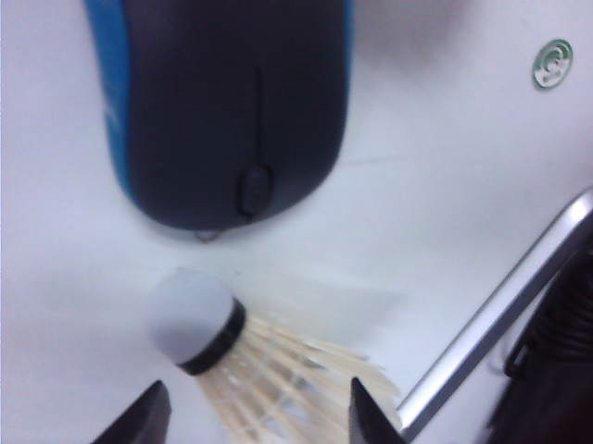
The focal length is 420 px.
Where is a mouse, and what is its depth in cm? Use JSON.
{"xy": [225, 92], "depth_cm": 8.0}
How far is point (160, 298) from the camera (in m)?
0.14
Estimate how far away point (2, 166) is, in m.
0.10
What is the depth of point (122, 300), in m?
0.13
